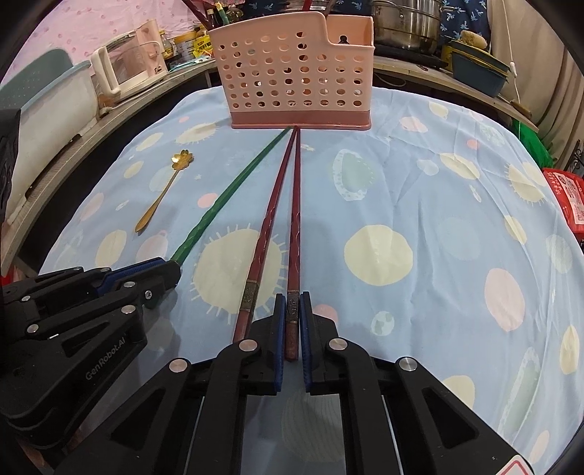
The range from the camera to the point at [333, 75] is 7 inches.
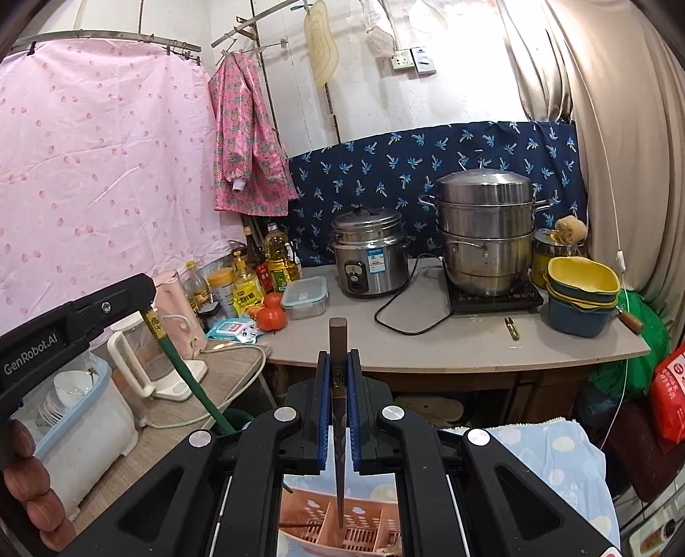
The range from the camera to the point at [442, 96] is 35 inches.
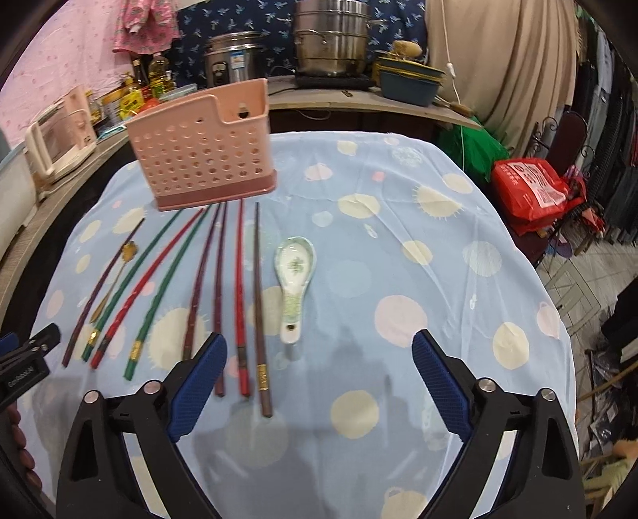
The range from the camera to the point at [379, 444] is 5 inches.
